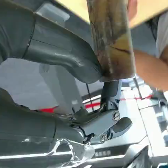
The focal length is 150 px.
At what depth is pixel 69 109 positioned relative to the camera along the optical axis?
117.3 centimetres

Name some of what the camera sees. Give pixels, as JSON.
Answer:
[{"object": "thin flat card", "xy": [112, 38]}]

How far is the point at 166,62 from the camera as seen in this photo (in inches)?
24.05

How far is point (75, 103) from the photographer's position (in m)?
1.227

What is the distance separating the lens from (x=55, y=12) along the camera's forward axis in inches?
53.23

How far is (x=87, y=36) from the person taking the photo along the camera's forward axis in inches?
80.87

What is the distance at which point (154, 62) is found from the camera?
1.914ft

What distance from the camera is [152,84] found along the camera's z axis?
60.6 centimetres

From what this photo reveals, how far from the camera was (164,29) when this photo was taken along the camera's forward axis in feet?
2.132
